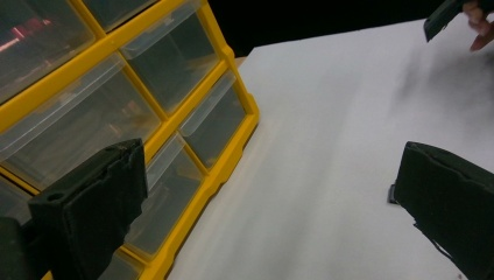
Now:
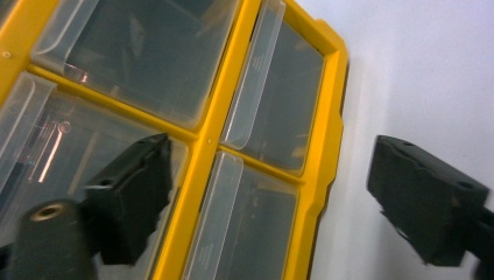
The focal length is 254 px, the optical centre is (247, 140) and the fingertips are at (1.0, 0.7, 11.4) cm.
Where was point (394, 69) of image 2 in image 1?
[276, 135]
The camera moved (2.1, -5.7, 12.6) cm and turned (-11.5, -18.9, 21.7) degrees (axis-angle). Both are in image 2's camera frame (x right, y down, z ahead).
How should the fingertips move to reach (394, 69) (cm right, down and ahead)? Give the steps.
In image 1: (276, 135)
Lens distortion: small
With the camera's turn undone = (276, 135) rotated by (11.5, 18.9, -21.7) degrees = (353, 52)
Parallax in x = 353 - 394 = -41 px
Pixels from centre = 353 - 247 = 106 px
Depth = (focal length * move right - pixels from centre * move ahead) / parallax = (254 * 2.1 - 106 * 12.6) / (-41) = (533.4 - 1335.6) / (-41) = -802.2 / (-41) = 19.6 cm
Right of the camera ~ 11.5 cm
Down from the camera ~ -5.6 cm
Offset = (right, down, depth) - fingertips = (11.5, -5.6, 19.6) - (1.0, 0.7, 11.4) = (10.5, -6.3, 8.2) cm
Between the fingers? no
